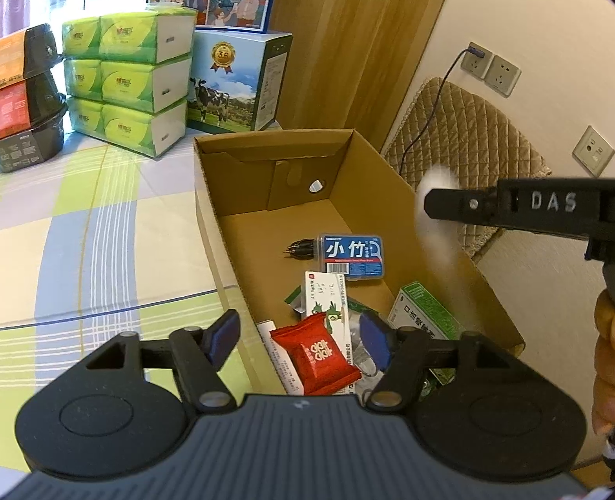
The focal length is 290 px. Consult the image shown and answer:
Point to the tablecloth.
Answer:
(91,230)

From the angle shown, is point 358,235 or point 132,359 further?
point 358,235

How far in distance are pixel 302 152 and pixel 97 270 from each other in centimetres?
29.6

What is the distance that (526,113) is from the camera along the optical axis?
1.617 feet

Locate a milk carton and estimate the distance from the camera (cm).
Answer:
(236, 76), 41.2 cm

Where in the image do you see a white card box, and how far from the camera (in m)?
(326, 294), 0.266 m

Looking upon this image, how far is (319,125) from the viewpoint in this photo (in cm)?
76.2

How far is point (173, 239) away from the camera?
1.140 ft

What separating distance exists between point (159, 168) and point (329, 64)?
479 millimetres

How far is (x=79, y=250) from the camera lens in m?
0.296

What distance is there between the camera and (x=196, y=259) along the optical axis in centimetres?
33.9

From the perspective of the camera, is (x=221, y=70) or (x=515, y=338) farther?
(x=221, y=70)

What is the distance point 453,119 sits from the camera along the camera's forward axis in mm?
630

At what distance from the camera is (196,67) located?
411 mm

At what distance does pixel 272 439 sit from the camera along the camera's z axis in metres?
0.048

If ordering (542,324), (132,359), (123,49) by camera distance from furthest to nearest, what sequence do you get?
(542,324), (123,49), (132,359)

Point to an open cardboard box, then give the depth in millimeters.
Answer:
[267, 136], 314 millimeters

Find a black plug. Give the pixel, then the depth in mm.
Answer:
[301,247], 367 mm

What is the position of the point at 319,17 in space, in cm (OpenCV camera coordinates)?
(2.9, -51.6, 49.9)

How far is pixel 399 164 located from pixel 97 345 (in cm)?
81.9

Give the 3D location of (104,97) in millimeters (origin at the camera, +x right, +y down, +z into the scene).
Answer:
(-340, -255, 357)

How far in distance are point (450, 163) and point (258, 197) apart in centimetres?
53.6

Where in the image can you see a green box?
(424, 313)
